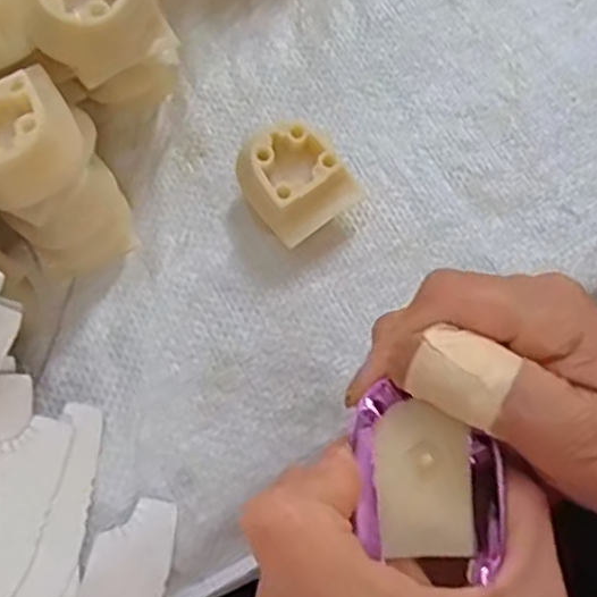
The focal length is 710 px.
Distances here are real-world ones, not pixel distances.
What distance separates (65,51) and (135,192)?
7.0 cm

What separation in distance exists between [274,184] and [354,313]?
2.37 inches

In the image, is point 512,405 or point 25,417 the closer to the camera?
point 512,405

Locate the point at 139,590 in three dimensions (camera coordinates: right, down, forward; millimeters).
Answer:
(-55, 102, 257)

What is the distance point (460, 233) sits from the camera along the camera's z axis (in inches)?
11.38

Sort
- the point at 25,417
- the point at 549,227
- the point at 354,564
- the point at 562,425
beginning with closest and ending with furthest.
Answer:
the point at 354,564
the point at 562,425
the point at 25,417
the point at 549,227

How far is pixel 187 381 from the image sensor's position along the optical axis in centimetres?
27.6

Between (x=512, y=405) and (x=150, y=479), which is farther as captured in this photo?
(x=150, y=479)

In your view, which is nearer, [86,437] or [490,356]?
[490,356]

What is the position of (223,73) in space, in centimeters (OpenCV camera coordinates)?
(-3.3, -10.0, 31.0)

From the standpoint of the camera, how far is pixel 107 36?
0.779ft

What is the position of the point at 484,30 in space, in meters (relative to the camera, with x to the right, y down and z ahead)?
(0.084, -0.122, 0.314)

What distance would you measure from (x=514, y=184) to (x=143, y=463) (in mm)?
185

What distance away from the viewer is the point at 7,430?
253 millimetres

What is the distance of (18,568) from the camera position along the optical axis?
9.91 inches

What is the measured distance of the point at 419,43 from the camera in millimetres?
313

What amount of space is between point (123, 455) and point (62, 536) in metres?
0.033

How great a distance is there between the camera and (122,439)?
0.883 feet

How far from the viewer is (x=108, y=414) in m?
0.272

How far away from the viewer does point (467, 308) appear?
18.6 cm

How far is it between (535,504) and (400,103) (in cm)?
18.2

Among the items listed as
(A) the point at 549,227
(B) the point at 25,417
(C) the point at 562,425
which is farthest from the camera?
(A) the point at 549,227

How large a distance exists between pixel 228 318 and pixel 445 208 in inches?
3.93
